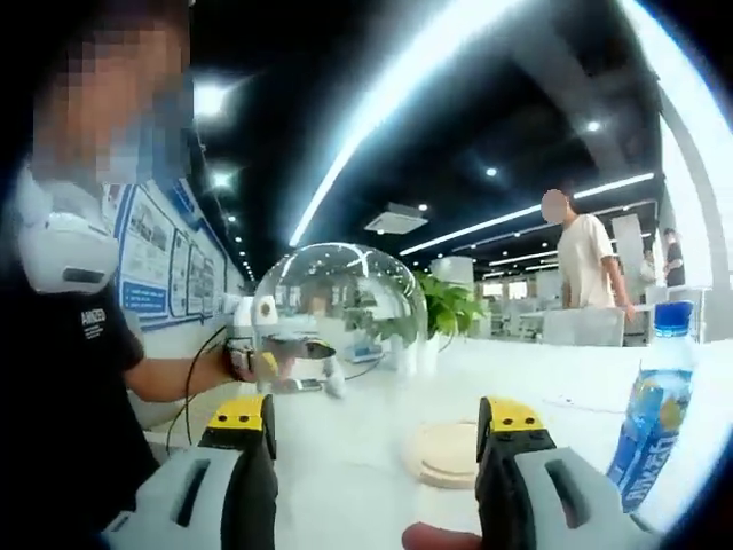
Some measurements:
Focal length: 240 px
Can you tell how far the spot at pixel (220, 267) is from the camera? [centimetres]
About 451.6 centimetres from the camera.
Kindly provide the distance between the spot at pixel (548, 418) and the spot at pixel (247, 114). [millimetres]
Estimated: 3020 millimetres.
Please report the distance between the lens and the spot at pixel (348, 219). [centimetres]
Approximately 443.6 centimetres.
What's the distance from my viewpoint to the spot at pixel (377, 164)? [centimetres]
The depth is 295.0 centimetres.
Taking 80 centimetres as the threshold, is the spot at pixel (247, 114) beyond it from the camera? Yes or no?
yes
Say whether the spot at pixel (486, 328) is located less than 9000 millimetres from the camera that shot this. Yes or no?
yes
